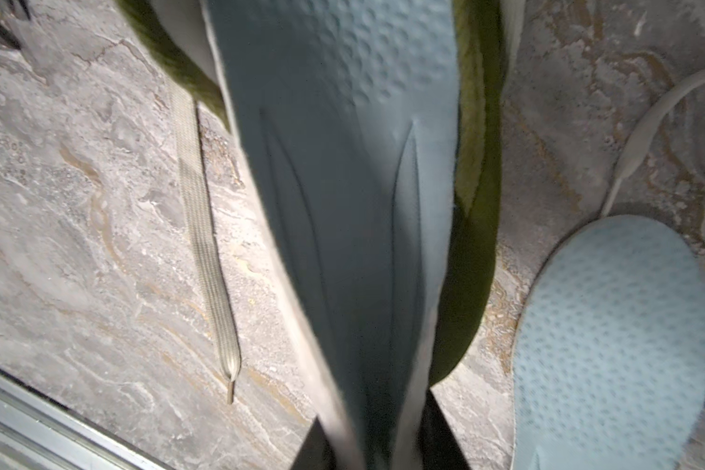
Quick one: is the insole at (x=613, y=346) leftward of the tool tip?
No.
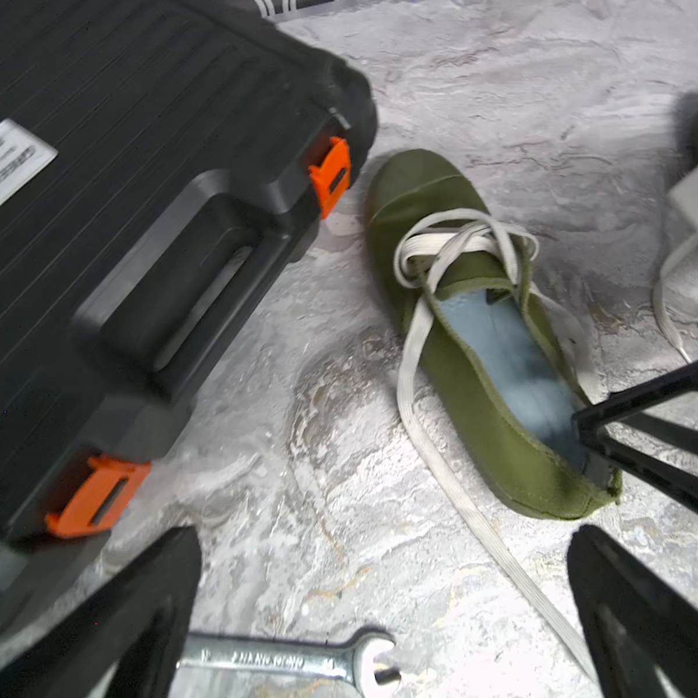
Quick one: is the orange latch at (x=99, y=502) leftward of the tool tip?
Yes.
